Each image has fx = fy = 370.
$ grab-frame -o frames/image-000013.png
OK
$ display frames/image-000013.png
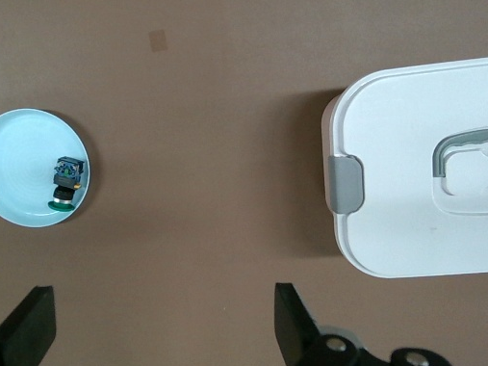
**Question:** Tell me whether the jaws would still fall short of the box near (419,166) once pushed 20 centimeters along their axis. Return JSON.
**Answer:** {"result": true}

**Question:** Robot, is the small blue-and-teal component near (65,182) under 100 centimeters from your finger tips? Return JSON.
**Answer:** {"result": true}

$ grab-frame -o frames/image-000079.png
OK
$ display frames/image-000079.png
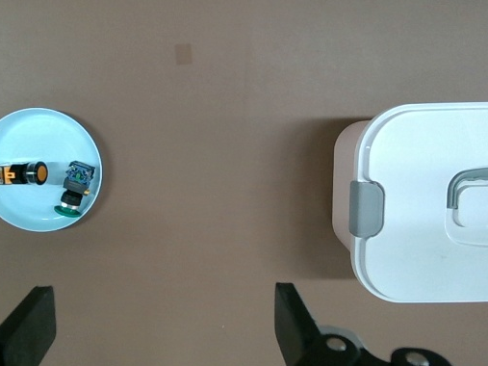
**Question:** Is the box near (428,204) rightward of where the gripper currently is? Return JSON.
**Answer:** {"result": true}

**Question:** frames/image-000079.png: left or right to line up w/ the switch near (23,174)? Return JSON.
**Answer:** {"result": "left"}

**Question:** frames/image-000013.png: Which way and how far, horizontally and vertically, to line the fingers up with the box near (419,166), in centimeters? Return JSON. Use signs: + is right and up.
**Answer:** {"right_cm": 25.8, "up_cm": 2.4}

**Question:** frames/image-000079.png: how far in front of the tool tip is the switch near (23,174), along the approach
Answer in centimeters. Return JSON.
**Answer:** {"result_cm": 36.8}

